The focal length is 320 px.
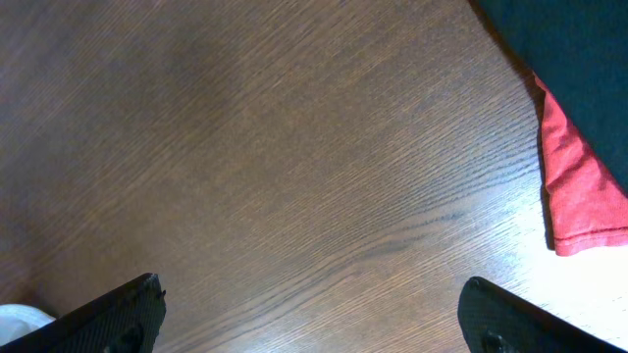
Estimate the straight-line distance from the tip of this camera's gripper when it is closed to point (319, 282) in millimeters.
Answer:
196

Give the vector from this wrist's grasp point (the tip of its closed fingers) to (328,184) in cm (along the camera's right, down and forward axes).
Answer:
(1.4, -2.7, 16.7)

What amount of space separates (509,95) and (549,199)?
8.4 cm

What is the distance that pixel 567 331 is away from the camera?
0.062 meters

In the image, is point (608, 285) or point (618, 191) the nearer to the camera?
point (618, 191)

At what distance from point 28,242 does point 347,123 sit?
0.347m

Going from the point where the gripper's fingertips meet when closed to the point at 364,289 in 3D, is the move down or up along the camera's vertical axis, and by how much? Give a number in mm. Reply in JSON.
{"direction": "down", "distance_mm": 65}

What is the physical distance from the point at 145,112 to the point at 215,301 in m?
0.185

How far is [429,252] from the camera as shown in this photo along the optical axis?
0.260 metres

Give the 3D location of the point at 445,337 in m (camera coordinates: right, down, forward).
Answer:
(0.117, 0.141, 0.274)

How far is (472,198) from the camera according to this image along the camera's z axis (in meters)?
0.246

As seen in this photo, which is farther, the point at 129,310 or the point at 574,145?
the point at 574,145

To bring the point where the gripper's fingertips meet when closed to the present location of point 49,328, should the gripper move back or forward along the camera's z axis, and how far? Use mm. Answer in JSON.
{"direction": "back", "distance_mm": 34}

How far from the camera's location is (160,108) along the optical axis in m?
0.271

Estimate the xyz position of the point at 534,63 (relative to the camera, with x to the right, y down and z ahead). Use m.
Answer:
(0.149, -0.075, 0.211)

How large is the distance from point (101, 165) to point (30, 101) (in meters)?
0.087

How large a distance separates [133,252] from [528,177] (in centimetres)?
34.9

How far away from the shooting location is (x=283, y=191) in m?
0.269

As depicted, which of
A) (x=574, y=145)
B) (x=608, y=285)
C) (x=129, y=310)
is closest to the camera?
(x=129, y=310)

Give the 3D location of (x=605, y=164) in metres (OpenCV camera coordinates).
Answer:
(0.201, -0.008, 0.215)

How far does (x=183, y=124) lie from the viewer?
270mm

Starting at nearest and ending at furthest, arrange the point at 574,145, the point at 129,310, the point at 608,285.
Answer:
the point at 129,310 → the point at 574,145 → the point at 608,285

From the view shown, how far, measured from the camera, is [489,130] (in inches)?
9.19

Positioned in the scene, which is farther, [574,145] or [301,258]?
[301,258]

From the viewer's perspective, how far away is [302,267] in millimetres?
281

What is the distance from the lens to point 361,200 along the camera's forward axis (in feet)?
0.853

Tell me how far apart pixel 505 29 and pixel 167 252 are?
12.95 inches
